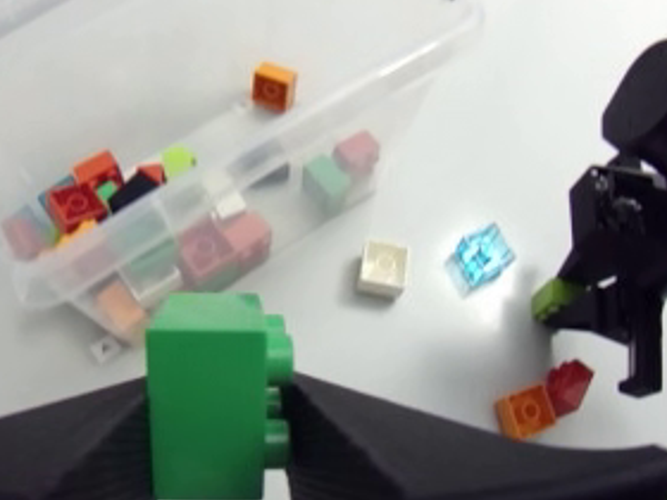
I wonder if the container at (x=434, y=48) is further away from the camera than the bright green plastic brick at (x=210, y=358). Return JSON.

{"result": true}

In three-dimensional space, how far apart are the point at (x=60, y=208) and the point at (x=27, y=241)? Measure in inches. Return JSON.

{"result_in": 4.6}

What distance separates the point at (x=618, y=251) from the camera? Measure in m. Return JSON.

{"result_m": 0.270}

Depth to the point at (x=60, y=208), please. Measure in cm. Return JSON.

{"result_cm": 33.0}

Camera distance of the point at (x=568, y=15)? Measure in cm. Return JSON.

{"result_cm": 57.6}

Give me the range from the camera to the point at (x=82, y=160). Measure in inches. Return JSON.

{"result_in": 14.2}

